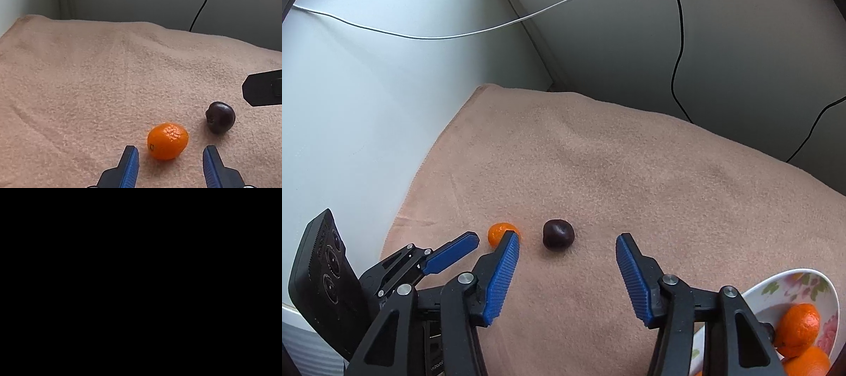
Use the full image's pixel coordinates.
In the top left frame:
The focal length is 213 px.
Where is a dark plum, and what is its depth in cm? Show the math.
Location: (220, 117)
Opposite edges: (211, 131), (227, 104)
Size in pixels = sqrt((227 - 211)^2 + (131 - 104)^2) = 31 px
True size: about 2.4 cm
Depth = focal length * true size / size in pixels = 213 * 2.4 / 31 = 16.5 cm
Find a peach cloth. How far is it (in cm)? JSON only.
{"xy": [54, 91], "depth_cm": 15.8}
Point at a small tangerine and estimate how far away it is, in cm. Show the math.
Location: (167, 141)
Opposite edges: (146, 141), (188, 141)
Size in pixels = 188 - 146 = 42 px
True size: about 2.8 cm
Depth = focal length * true size / size in pixels = 213 * 2.8 / 42 = 14.2 cm
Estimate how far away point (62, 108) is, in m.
0.150
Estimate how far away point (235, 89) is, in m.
0.201
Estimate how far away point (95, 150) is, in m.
0.135
